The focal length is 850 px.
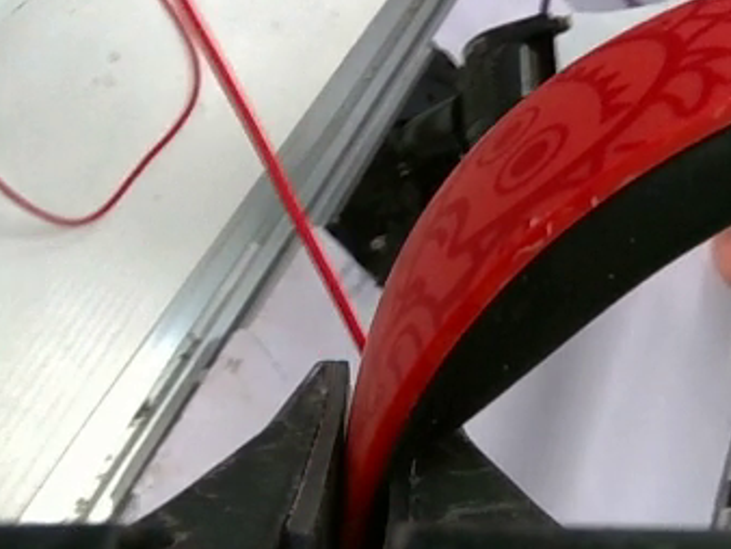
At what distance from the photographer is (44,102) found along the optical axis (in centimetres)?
44.9

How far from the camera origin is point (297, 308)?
52.0cm

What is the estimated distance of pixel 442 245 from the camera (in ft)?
0.30

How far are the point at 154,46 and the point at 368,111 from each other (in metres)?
0.16

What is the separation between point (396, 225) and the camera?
0.58m

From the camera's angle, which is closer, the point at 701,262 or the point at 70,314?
the point at 70,314

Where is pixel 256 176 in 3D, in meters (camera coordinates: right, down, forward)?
(-0.066, -0.060, 0.525)

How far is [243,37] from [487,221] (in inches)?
19.23

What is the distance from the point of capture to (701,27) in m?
0.08

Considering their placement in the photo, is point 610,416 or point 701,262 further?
point 701,262

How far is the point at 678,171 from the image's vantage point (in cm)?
7.6

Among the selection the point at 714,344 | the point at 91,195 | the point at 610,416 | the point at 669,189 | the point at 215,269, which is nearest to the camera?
the point at 669,189

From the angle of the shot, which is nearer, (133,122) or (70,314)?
(70,314)

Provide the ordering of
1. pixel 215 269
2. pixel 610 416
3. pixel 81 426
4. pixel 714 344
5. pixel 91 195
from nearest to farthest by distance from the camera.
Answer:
pixel 81 426
pixel 91 195
pixel 215 269
pixel 610 416
pixel 714 344

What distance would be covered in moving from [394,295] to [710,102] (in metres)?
0.04

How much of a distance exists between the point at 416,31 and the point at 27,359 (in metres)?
0.39

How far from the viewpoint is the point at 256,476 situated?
0.300ft

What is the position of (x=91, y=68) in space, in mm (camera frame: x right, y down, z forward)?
(-149, -112, 472)

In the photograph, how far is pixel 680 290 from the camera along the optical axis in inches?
32.51

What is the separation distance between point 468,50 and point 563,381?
28.3cm

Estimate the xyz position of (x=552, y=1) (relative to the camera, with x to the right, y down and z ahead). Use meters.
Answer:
(0.172, -0.251, 0.774)

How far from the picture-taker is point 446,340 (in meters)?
0.09

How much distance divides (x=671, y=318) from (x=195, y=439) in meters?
0.52
